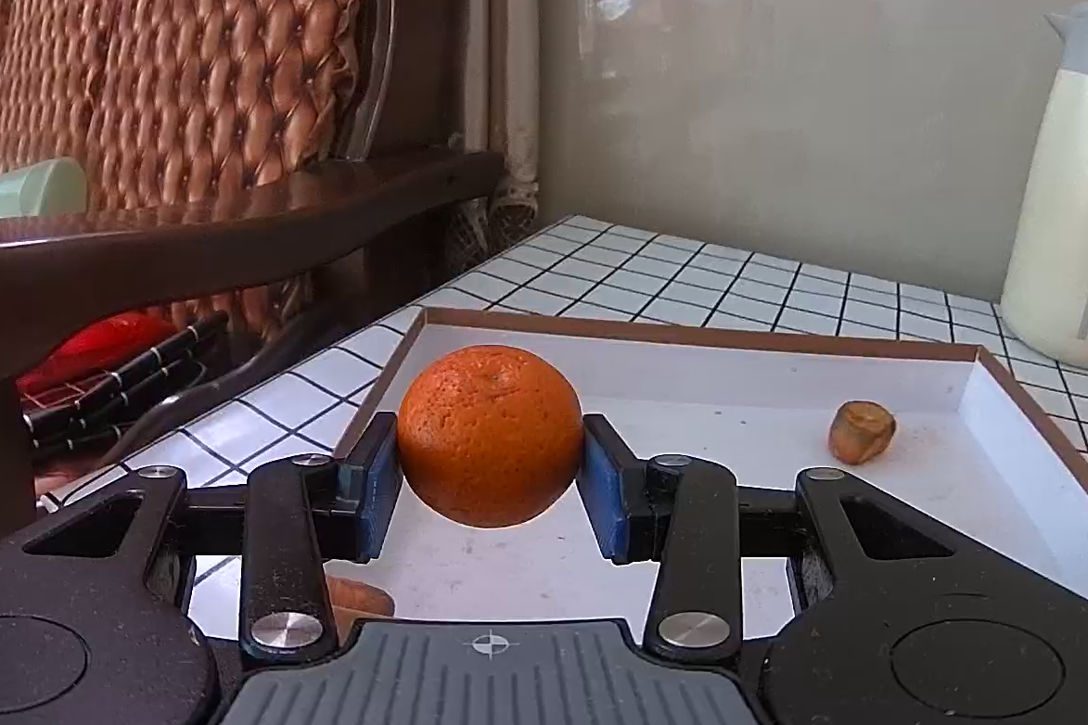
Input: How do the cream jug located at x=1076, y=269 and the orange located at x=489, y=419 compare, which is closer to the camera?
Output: The orange.
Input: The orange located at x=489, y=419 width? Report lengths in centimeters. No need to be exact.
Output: Approximately 4 centimeters.
